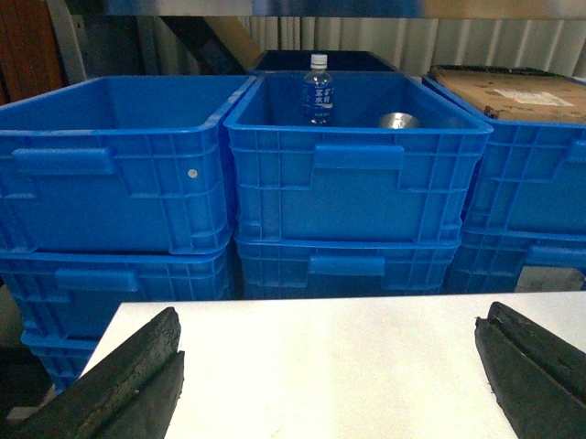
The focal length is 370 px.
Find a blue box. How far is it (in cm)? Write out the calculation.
Pixel: (70, 294)
Edge pixels: (14, 297), (233, 290)
Span in the image = sqrt((233 - 14)^2 + (297 - 290)^2) = 219 px
True span ≈ 30.0 cm
Distance from the camera = focal length * true span / span in the image = 370 * 30.0 / 219 = 50.7 cm
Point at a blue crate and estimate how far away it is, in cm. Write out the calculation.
Pixel: (351, 180)
Edge pixels: (234, 156), (479, 158)
Span in the image = sqrt((479 - 234)^2 + (158 - 156)^2) = 245 px
True span ≈ 29.2 cm
Distance from the camera = focal length * true span / span in the image = 370 * 29.2 / 245 = 44.1 cm
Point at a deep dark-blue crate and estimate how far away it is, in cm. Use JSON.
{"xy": [529, 174], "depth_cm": 48.5}
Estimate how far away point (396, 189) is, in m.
0.459
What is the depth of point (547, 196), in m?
0.501
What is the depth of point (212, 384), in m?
0.370
